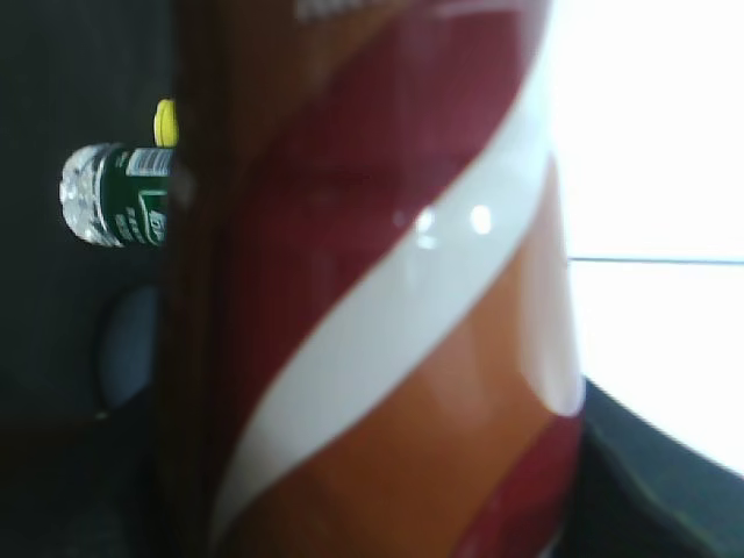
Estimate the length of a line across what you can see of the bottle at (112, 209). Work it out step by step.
Actual size ≈ 4.5 cm
Opposite edges: (109, 245), (118, 144)
Size in the image = sqrt((118 - 109)^2 + (245 - 144)^2) = 101 px
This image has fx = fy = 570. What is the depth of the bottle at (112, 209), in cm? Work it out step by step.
Depth = focal length * actual size / size in the image = 570 * 4.5 / 101 = 25.4 cm
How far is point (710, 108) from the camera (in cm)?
49.6
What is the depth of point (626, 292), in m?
0.50
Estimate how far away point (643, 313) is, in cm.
50.0
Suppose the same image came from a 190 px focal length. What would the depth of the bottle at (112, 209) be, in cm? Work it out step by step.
Depth = focal length * actual size / size in the image = 190 * 4.5 / 101 = 8.5 cm
